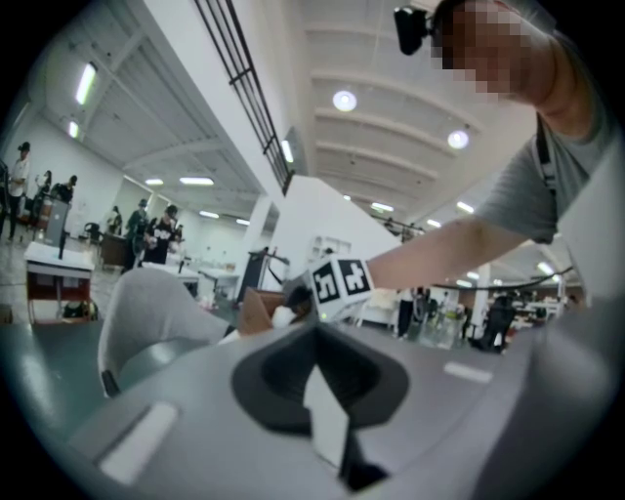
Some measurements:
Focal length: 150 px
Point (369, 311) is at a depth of 10.6 ft.
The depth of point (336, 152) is 18.6 ft.
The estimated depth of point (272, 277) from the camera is 7.9 ft.
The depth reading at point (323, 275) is 0.7 ft.
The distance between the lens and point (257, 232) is 9.9 ft.
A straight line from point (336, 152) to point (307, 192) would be 10.8 ft long.
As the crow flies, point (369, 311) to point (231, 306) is 9.8 ft.
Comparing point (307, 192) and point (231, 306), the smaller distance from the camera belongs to point (231, 306).
